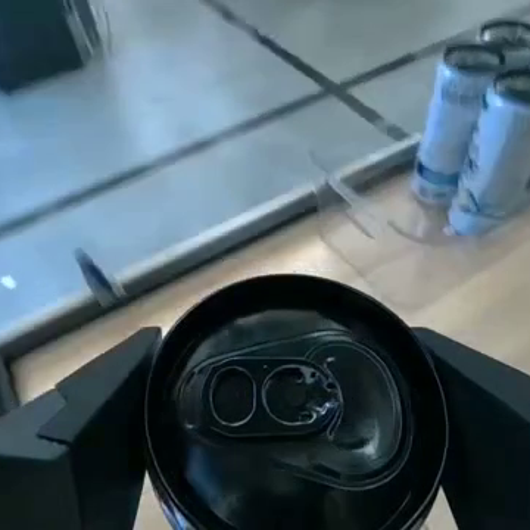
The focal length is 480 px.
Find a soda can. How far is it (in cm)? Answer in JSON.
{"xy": [470, 66], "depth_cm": 41.3}
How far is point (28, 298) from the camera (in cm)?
169.0
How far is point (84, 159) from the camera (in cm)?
218.4
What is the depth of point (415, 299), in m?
0.45
